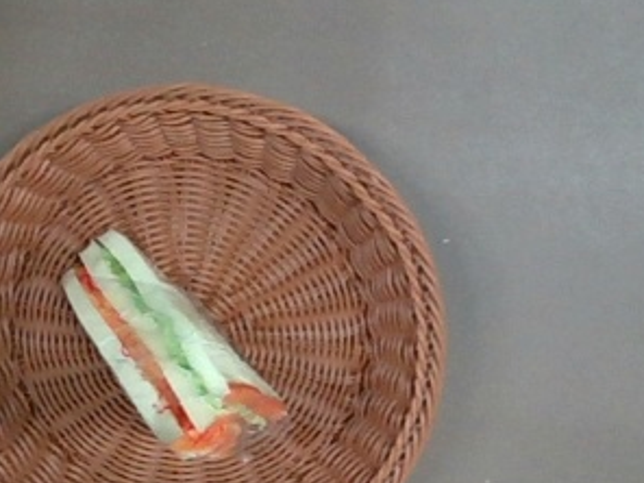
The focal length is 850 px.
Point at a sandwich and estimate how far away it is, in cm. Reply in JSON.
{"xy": [168, 340], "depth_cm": 43.2}
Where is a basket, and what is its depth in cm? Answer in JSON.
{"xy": [1, 434], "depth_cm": 50.9}
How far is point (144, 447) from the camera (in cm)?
52.9
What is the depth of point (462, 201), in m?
0.506
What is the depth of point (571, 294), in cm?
51.2
